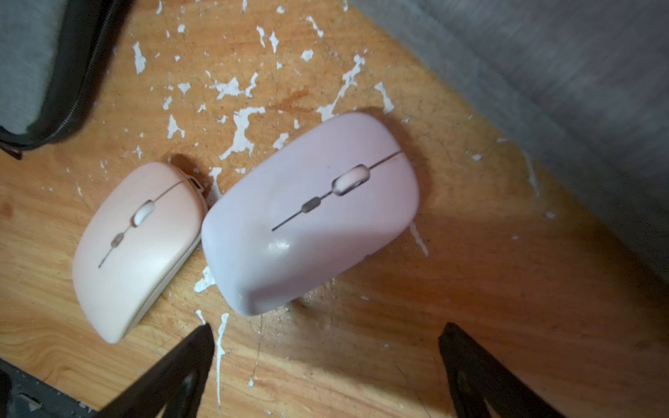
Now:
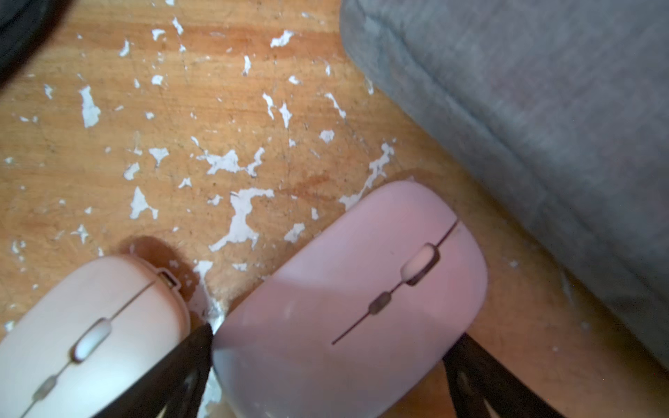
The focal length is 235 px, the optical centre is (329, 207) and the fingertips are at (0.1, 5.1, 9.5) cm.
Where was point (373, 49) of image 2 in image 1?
out of view
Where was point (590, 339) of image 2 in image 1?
[554, 229]
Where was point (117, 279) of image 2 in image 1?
[158, 176]
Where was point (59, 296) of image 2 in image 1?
[123, 187]
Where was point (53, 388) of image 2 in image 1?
[122, 240]
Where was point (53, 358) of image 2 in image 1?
[121, 223]
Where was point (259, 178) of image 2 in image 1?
[254, 99]
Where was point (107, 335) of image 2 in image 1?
[152, 210]
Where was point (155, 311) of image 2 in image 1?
[183, 200]
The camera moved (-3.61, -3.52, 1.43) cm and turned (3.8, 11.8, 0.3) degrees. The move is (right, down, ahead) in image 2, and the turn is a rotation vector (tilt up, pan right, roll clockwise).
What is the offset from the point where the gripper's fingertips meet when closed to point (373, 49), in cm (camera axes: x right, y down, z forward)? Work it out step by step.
Match in image 1: out of view, so can't triangulate
Depth by eye ≈ 9.0 cm
Right of the camera ≈ 1.7 cm
Down from the camera ≈ -5.7 cm
Offset = (right, down, depth) - fingertips = (1.7, -5.7, 9.0) - (0.1, 5.1, 9.5) = (1.6, -10.8, -0.5) cm
If I closed now, would that point be between the fingertips? no
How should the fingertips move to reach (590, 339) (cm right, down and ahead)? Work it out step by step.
Match in image 1: (554, 229)
Lens distortion: small
Without the rotation = (554, 229) rotated by (-3.8, -11.8, -0.3) degrees = (477, 239)
Shift in x = 477 - 590 = -113 px
Pixels from centre = 477 - 329 = 148 px
Depth = (focal length × move right - pixels from centre × move ahead) / shift = (235 × (-3.61) - 148 × 1.43) / (-113) = (-848.35 - 211.64) / (-113) = -1059.99 / (-113) = 9.4 cm
Right of the camera ≈ 10.5 cm
Down from the camera ≈ 5.0 cm
Offset = (right, down, depth) - fingertips = (10.5, 5.0, 9.4) - (0.1, 5.1, 9.5) = (10.4, -0.1, -0.1) cm
If I closed now, would that point be between the fingertips? no
